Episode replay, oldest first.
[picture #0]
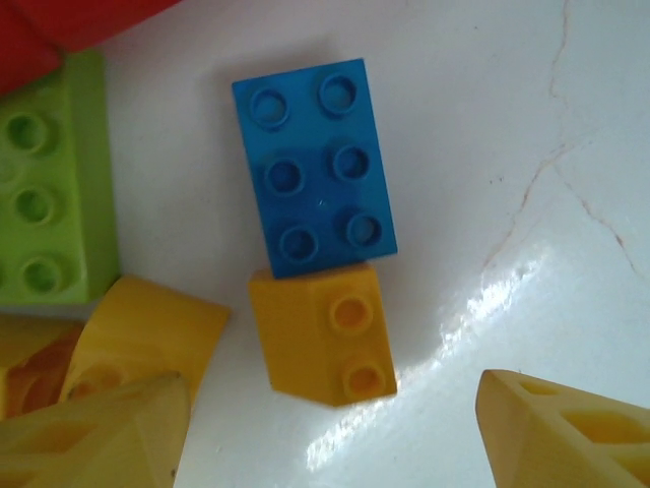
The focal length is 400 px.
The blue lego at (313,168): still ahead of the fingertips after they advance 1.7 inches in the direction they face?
No.
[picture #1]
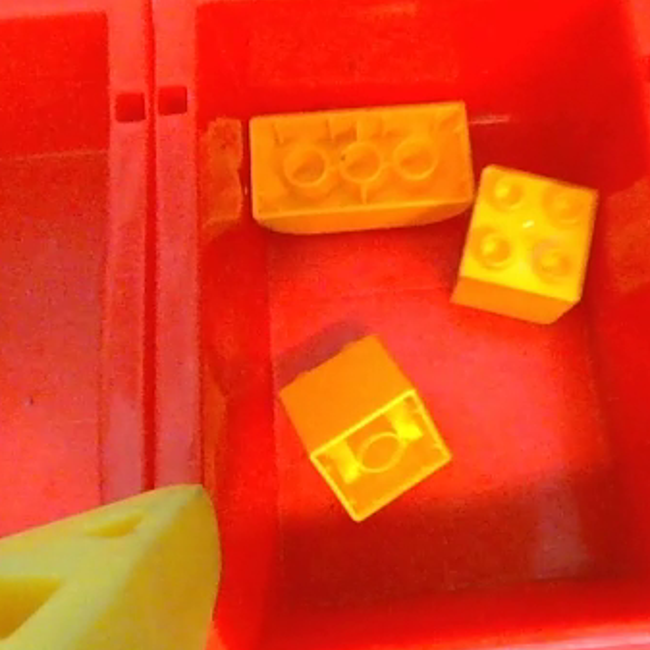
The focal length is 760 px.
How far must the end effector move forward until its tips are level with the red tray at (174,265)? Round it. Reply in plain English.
Something like 3 inches.
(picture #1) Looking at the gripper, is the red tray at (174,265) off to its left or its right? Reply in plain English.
Easy: left.
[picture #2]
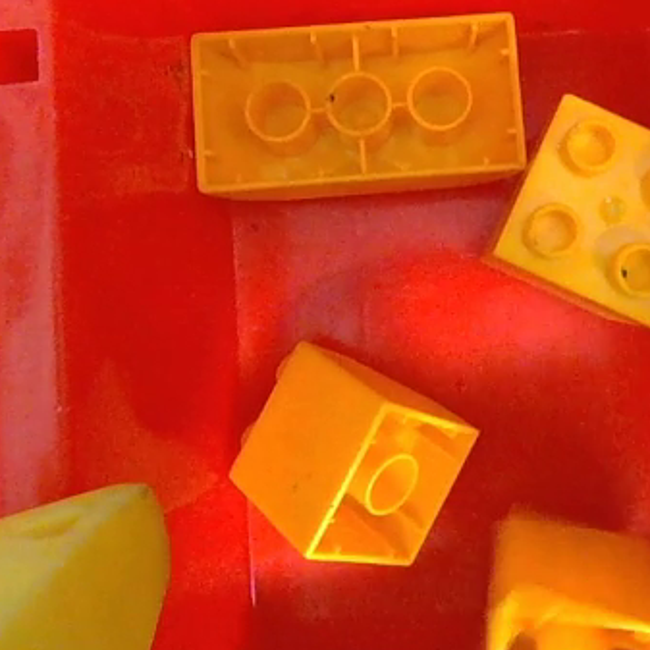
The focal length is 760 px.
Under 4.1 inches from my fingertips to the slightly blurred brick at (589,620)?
Yes.
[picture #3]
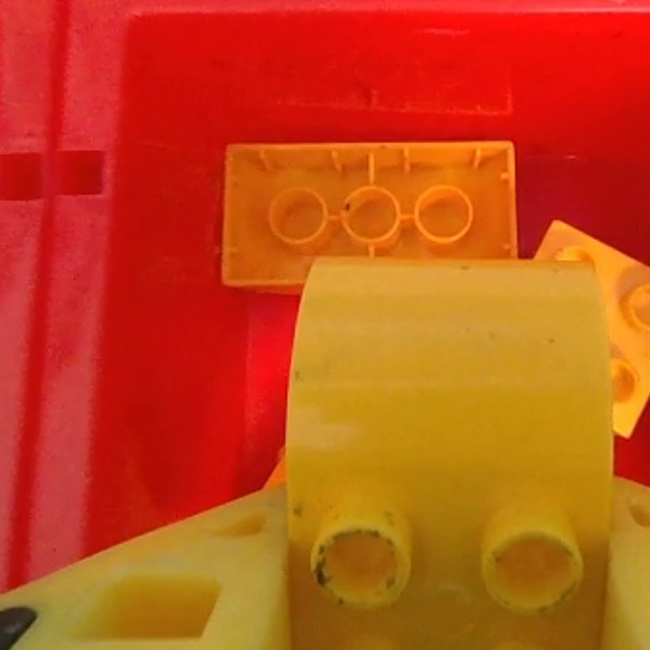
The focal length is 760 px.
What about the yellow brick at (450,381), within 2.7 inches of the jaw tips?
Yes.
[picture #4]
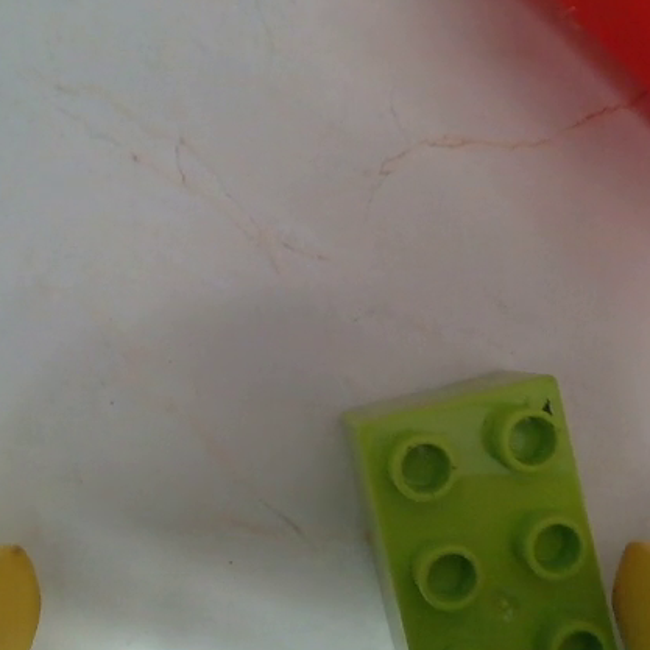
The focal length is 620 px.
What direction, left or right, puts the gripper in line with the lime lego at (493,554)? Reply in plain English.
I'm going with right.
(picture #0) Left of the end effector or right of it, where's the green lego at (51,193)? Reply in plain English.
Left!
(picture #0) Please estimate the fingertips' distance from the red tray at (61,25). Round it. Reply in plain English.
The red tray at (61,25) is 4 inches away.
